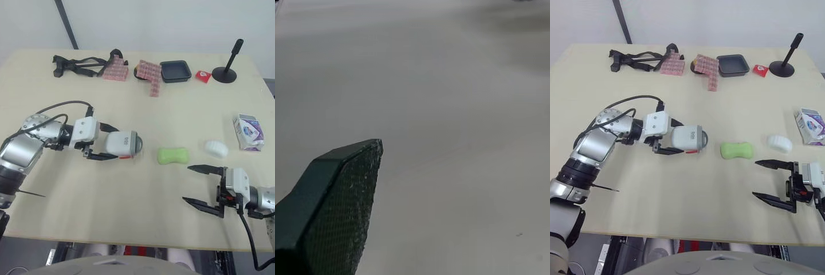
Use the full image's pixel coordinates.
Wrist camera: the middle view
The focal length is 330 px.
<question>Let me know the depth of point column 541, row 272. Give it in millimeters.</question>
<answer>120</answer>
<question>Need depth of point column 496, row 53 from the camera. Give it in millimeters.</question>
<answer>242</answer>
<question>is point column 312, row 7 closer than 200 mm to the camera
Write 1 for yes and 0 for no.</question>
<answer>0</answer>
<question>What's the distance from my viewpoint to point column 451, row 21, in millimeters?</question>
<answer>282</answer>
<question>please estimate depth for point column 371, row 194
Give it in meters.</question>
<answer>0.099</answer>
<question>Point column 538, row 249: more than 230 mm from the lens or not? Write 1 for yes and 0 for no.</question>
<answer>0</answer>
